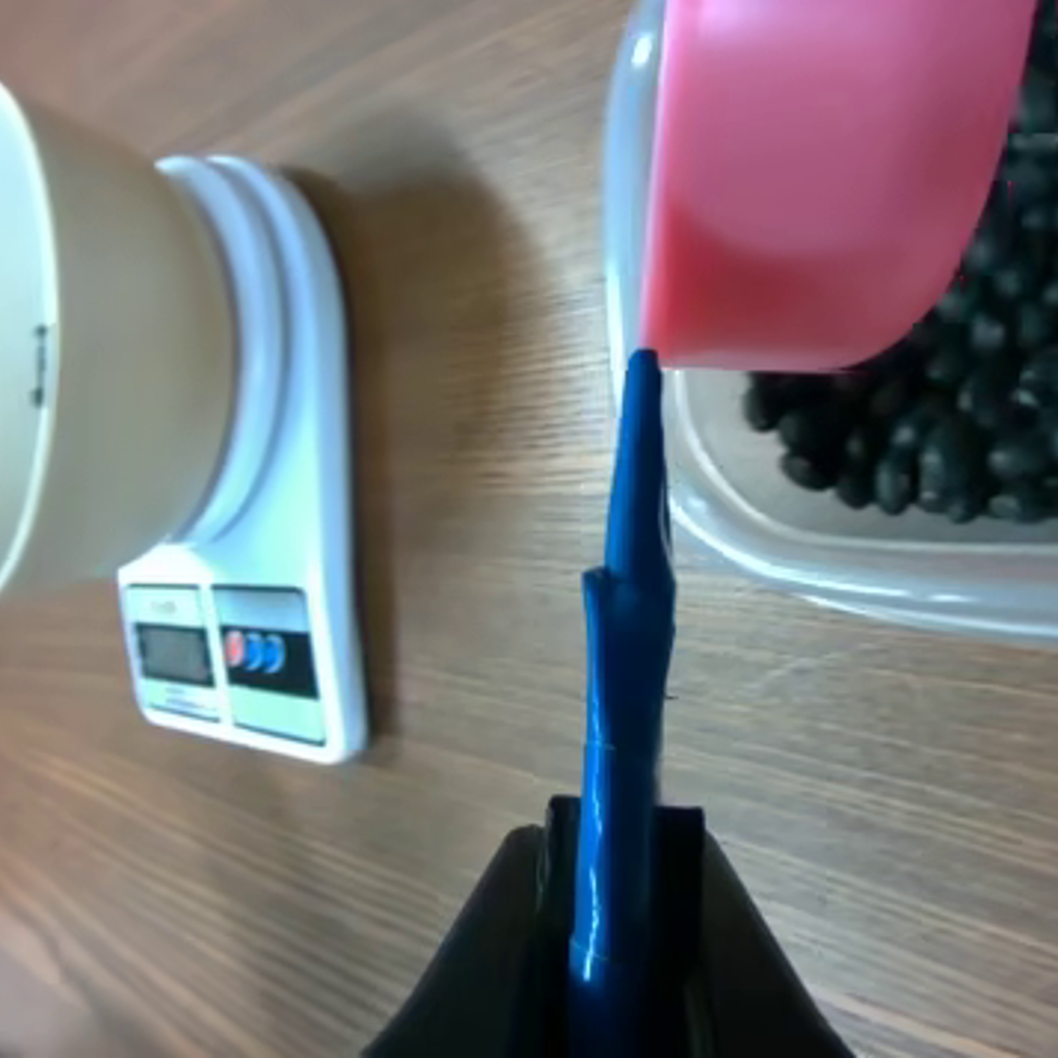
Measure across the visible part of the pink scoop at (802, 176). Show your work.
Real span ≈ 3.9 cm
Endpoints: (653, 169), (987, 185)
Span in the image = sqrt((987 - 653)^2 + (185 - 169)^2) = 334 px
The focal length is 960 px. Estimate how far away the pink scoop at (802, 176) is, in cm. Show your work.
Distance = focal length * real span / span in the image = 960 * 3.9 / 334 = 11.2 cm
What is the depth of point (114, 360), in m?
0.26
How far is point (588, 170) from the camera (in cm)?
26.5
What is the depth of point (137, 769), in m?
0.46
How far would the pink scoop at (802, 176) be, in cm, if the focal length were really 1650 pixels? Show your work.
Distance = focal length * real span / span in the image = 1650 * 3.9 / 334 = 19.3 cm
